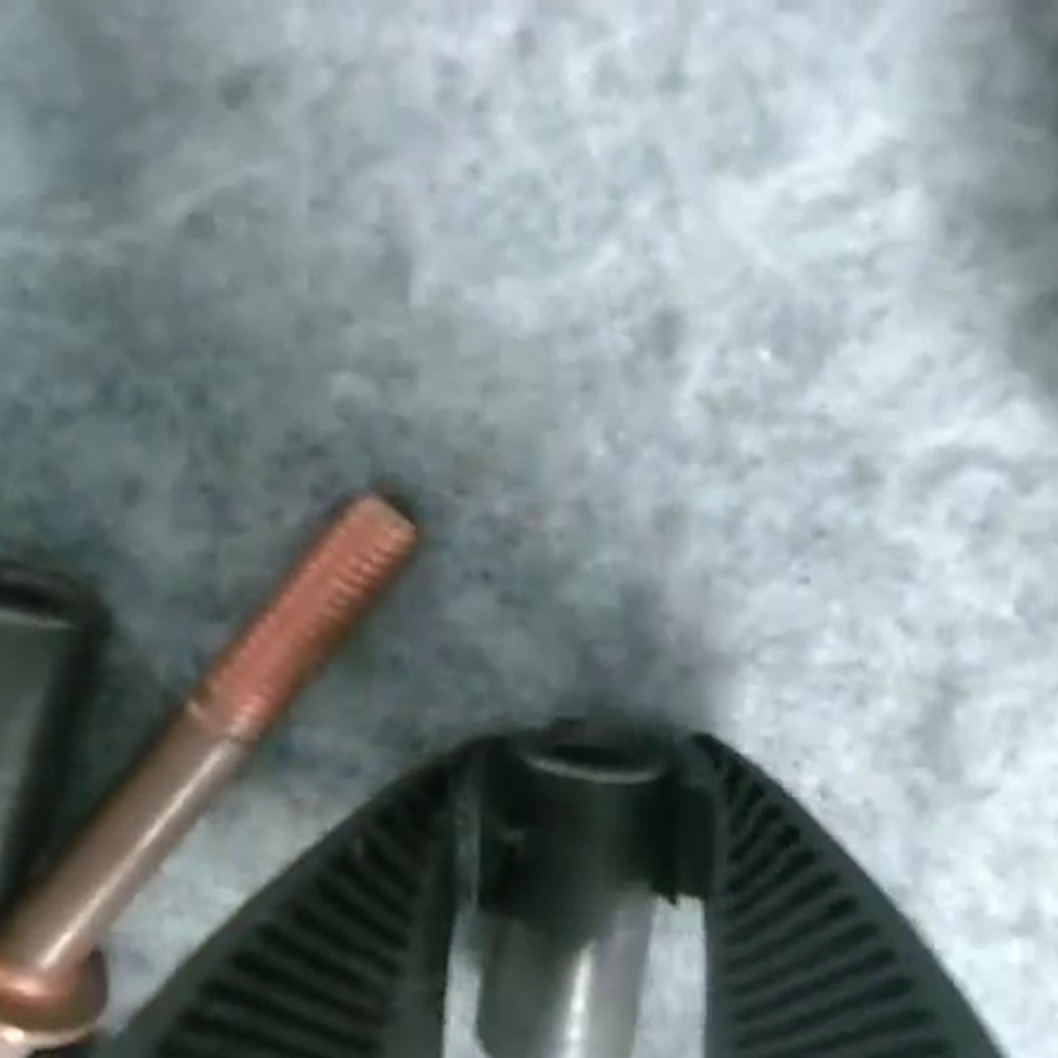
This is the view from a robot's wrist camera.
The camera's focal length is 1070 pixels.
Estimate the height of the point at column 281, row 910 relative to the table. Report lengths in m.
0.030 meters
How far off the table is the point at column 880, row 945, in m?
0.029 meters
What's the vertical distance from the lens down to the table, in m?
0.111 meters
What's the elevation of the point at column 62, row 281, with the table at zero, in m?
0.000 meters
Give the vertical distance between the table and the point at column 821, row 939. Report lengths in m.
0.027 meters
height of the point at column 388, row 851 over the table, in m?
0.020 meters
